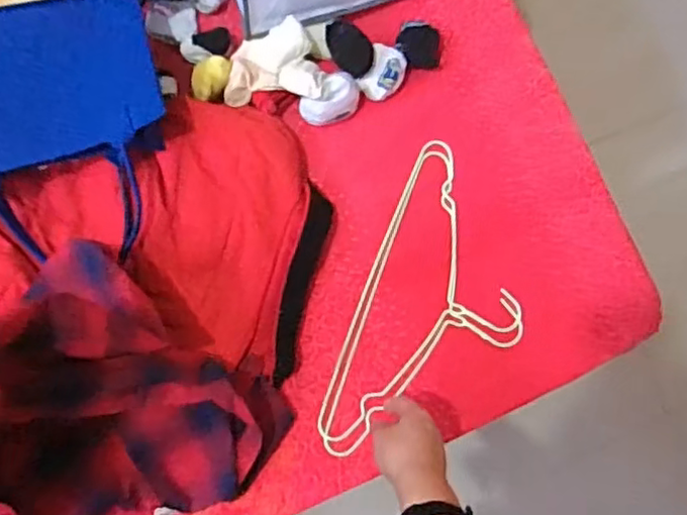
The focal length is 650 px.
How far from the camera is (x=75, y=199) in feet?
2.85

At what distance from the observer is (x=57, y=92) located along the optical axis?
803mm

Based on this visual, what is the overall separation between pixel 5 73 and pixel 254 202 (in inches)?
13.46

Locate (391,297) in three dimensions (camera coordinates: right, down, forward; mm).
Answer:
(66, 55, 890)

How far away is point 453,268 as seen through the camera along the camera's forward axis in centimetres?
90.9

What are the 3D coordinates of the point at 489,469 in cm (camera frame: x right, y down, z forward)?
(29.7, 43.1, 132.4)

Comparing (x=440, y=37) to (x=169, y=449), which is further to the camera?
(x=440, y=37)

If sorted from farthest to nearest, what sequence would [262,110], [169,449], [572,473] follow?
1. [572,473]
2. [262,110]
3. [169,449]

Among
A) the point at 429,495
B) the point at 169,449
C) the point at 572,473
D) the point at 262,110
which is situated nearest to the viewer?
the point at 429,495

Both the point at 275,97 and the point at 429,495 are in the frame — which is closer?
the point at 429,495

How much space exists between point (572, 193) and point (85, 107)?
660 millimetres

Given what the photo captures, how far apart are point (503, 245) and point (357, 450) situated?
0.35 metres

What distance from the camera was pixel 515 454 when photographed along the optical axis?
132.4 cm

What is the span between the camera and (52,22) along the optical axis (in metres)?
0.82

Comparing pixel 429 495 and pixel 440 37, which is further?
pixel 440 37

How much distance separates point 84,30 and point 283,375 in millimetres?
508

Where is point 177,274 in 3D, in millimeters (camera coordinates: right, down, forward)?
(-215, 22, 842)

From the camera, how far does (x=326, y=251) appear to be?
2.937 feet

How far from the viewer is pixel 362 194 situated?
0.92 meters

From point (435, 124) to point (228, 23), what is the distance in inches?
13.57

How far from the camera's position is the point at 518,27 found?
96.1cm

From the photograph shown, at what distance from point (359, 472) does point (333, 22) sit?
615 millimetres

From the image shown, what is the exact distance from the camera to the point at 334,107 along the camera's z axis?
0.89m
